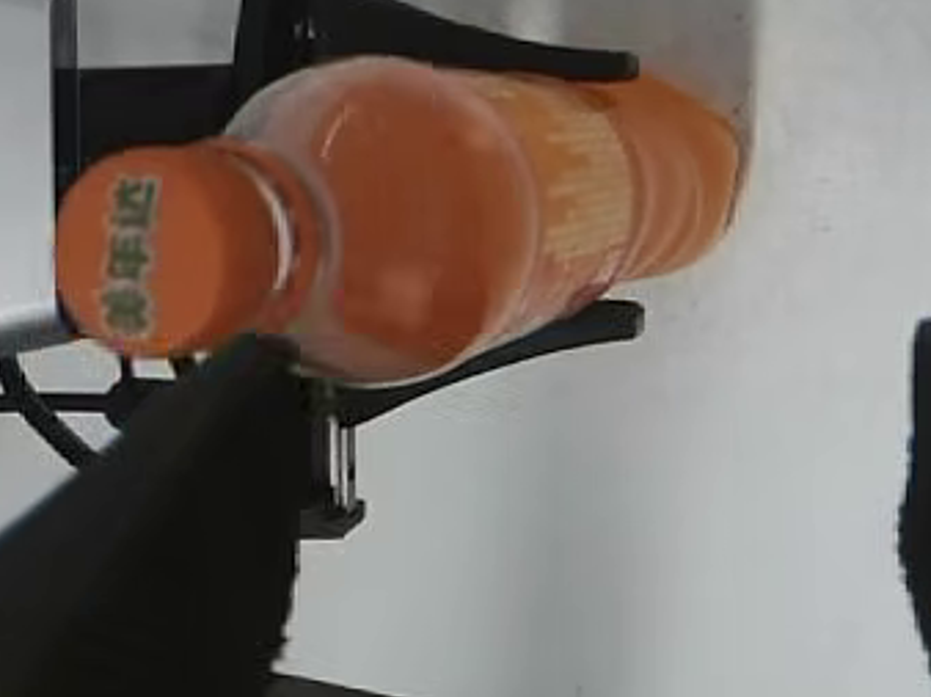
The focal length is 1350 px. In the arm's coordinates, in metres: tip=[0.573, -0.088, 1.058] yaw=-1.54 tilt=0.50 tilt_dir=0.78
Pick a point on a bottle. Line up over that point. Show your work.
Bottle: pixel (392, 213)
Spot straight below the gripper: (924, 175)
Gap right in the picture ≈ -0.061 m
Gap up in the picture ≈ 0.010 m, ignoring height (the point only appears below the landing spot because of the viewpoint)
Picture right, in the arm's axes = (cos(yaw), sin(yaw)) = (cos(-1.54), sin(-1.54)) = (0.031, -1.000)
Picture up, in the arm's axes = (-sin(yaw), cos(yaw)) = (1.000, 0.031)
Move = gap right × picture right + gap up × picture up = -0.061 × (0.031, -1.000) + 0.010 × (1.000, 0.031) = (0.008, 0.061) m
New position = tip + move = (0.573, -0.088) + (0.008, 0.061) = (0.581, -0.027) m
Length of the move = √(0.008² + 0.061²) = 0.062 m
Lined up already (within 0.02 m)? 0.062 ≥ 0.02, so no
